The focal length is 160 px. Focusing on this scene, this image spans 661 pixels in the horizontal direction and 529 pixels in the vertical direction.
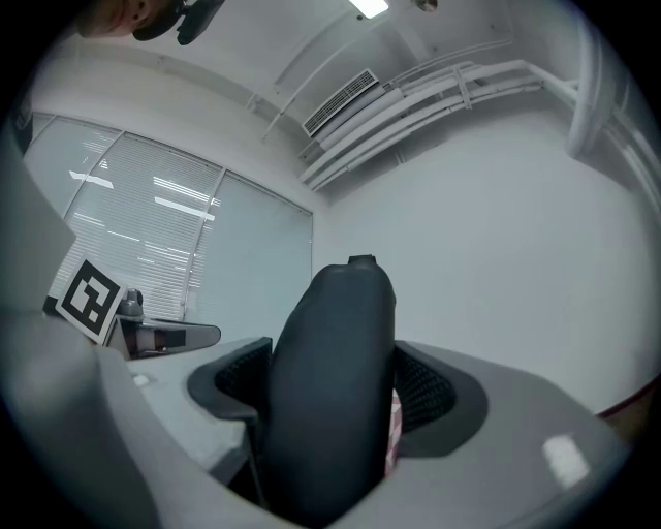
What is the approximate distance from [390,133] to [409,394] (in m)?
1.814

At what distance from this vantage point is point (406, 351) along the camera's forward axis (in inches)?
2.99

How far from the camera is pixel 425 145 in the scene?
1.271m

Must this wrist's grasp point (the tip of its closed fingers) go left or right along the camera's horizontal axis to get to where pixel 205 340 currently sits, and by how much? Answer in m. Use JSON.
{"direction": "left", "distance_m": 0.157}

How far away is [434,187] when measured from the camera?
1162 mm

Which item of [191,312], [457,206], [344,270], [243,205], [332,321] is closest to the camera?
[332,321]

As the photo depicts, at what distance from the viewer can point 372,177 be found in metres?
1.700

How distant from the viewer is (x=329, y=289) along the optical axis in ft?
0.322

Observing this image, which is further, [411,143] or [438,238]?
[411,143]

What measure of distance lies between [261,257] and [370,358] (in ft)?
4.402

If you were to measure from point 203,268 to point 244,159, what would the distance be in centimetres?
115.1

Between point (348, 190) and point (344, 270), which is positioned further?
point (348, 190)

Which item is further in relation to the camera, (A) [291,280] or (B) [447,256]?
(A) [291,280]

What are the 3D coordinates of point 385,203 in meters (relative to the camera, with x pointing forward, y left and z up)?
(1.496, -0.553, 0.626)

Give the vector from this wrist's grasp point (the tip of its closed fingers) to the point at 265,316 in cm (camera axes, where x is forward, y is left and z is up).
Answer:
(105.6, 52.1, -37.0)

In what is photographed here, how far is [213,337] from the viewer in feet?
0.560

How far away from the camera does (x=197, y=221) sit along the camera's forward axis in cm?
91.9

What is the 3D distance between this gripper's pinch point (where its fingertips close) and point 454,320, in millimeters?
1200

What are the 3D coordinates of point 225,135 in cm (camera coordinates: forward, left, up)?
(114.9, 109.1, 131.8)

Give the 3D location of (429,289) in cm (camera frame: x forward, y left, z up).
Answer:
(105.6, -73.0, -19.4)

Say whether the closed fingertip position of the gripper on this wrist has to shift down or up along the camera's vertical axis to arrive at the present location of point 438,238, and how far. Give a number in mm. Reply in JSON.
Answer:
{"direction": "up", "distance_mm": 256}

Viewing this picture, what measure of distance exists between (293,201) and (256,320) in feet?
4.092

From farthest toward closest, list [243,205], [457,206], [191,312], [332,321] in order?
1. [243,205]
2. [457,206]
3. [191,312]
4. [332,321]

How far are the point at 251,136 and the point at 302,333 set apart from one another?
217.9cm

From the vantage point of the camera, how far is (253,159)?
1.371 meters

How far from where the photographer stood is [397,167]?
1.473 meters

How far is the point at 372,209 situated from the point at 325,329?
169.9 cm
